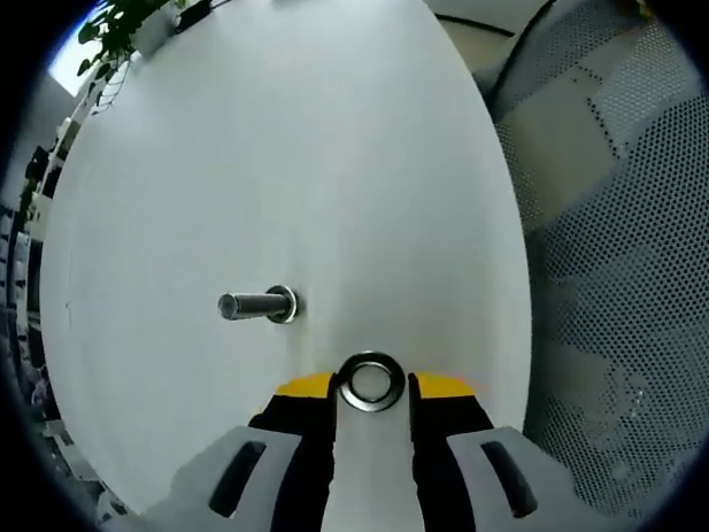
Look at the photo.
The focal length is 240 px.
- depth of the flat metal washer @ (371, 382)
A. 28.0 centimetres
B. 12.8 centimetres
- B. 12.8 centimetres
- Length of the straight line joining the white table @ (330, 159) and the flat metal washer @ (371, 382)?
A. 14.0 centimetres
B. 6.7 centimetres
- A. 14.0 centimetres
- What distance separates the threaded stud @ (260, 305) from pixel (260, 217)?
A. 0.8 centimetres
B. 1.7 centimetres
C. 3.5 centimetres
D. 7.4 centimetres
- D. 7.4 centimetres
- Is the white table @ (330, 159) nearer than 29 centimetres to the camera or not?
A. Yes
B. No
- A. Yes
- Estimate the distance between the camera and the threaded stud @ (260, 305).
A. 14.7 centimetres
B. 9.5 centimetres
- B. 9.5 centimetres
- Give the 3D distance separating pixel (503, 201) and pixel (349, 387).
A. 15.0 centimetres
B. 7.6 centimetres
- A. 15.0 centimetres
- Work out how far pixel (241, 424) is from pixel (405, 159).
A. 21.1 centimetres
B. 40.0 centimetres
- A. 21.1 centimetres
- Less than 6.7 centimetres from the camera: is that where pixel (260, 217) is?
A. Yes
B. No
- B. No
